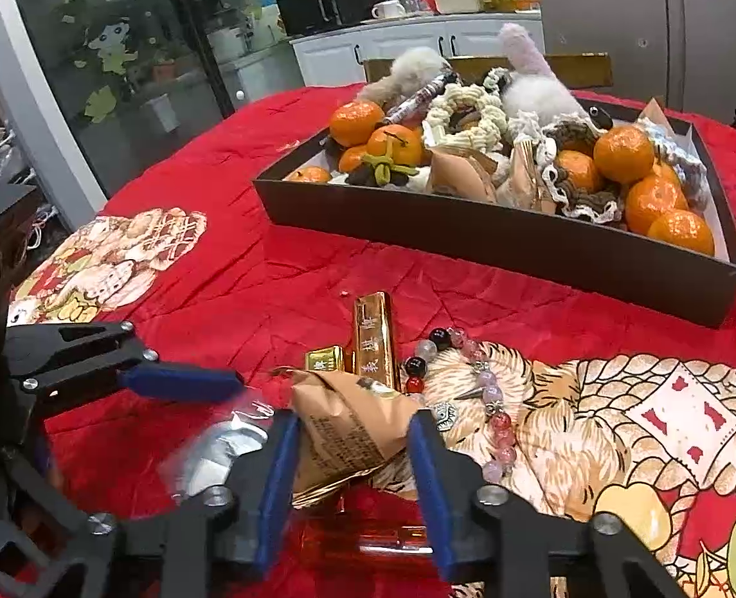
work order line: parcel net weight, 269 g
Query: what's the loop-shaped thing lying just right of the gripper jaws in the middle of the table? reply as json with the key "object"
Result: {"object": "beaded bracelet"}
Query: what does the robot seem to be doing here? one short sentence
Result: it seems to be picking up a brown packet from the table, maybe to tidy it away.
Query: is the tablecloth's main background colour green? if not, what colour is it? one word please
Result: red
Query: Camera-to-point at 362,532 range in cm?
Result: The point at 362,532 sits about 11.8 cm away.
Query: Give the depth of the spot at pixel 42,174 relative to the camera. [cm]
Result: Estimated at 107.8 cm.
Query: What is the Euclidean distance between the point at 362,532 and the dark tray at 510,249 in cm?
Result: They're about 15.2 cm apart.
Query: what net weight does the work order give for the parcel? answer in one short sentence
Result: the work order gives a net weight of 269 g.
